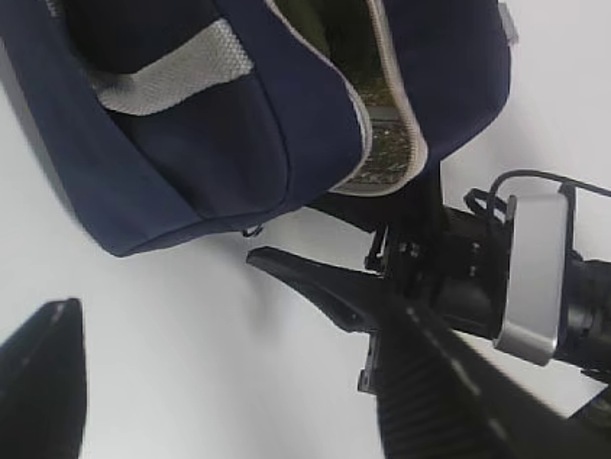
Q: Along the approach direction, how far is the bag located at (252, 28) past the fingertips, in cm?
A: Approximately 15.0 centimeters.
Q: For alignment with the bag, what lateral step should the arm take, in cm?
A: 1.2 centimeters to the right.
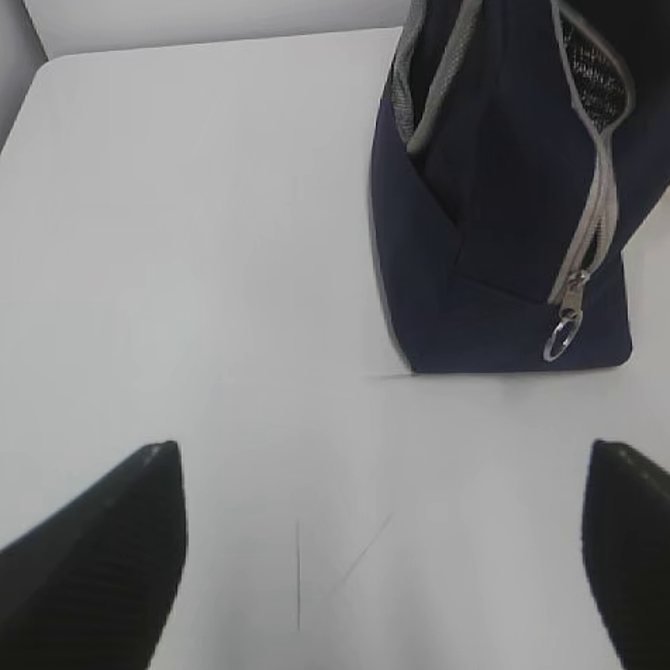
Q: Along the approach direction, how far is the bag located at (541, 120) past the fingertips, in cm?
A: Approximately 20.9 centimeters.
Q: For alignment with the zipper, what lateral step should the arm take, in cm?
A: 10.2 centimeters to the right.
